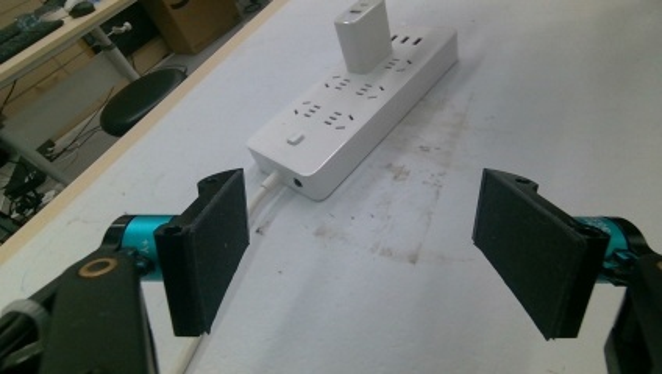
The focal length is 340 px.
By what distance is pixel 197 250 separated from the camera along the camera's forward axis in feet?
0.245

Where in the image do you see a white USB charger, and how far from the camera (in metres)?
(363, 30), 0.289 metres

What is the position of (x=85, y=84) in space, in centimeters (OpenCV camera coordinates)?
(-117.8, -49.0, 160.8)

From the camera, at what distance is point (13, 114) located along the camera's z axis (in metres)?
1.405

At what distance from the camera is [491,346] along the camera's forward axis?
170 mm

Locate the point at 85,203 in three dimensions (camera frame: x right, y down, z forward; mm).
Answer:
(-261, 17, 357)

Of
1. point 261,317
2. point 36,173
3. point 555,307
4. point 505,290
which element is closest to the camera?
point 555,307

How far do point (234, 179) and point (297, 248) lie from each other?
0.150m

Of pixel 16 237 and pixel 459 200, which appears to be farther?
pixel 16 237

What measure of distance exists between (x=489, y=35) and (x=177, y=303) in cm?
38.9

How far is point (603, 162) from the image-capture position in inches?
8.66

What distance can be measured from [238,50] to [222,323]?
417 millimetres

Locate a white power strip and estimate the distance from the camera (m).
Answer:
(355, 100), 0.290 m

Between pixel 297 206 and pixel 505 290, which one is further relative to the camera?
pixel 297 206

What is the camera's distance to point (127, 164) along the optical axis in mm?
384

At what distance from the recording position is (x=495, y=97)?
288 millimetres

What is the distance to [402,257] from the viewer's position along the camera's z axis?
215 millimetres

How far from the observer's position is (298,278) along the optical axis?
22.6cm

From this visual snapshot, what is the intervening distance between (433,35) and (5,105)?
182.4 centimetres
